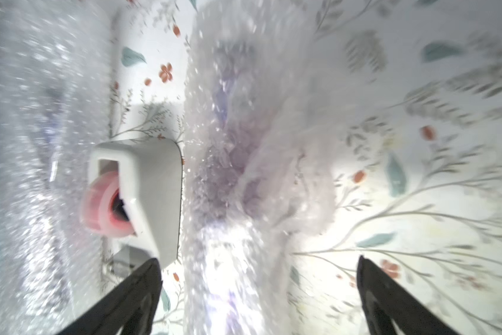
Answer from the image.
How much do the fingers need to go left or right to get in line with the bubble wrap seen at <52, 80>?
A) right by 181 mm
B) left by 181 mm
B
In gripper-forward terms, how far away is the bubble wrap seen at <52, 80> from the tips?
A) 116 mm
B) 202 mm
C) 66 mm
A
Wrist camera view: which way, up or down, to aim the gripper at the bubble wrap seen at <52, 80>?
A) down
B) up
B
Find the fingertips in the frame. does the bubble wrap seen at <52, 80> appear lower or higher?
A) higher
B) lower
A
